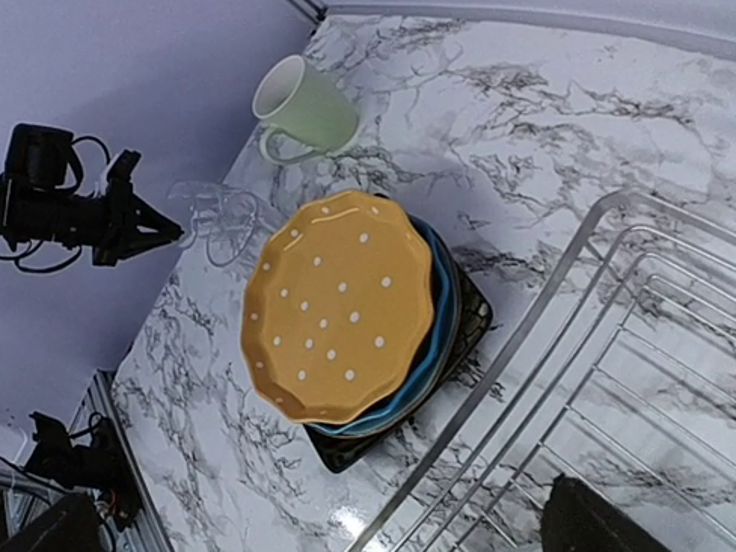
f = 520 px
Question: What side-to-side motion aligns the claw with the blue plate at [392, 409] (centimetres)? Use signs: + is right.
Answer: 6

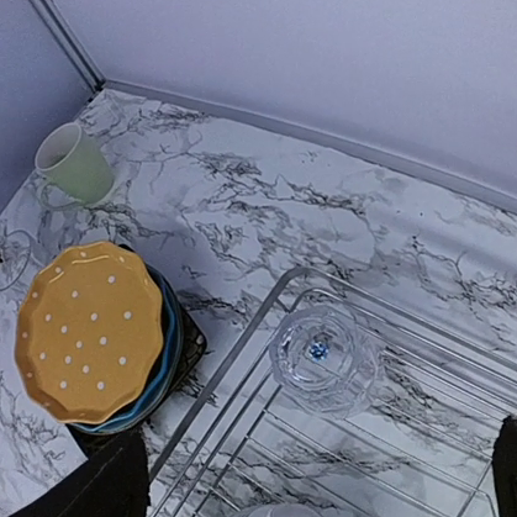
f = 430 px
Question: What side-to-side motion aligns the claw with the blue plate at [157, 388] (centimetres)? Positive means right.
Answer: -15

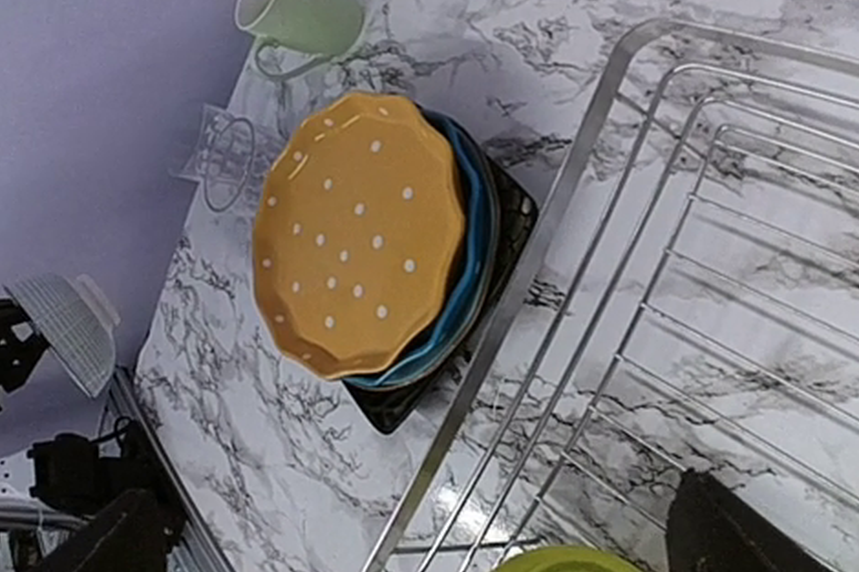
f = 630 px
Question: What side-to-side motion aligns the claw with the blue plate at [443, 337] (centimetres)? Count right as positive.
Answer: 2

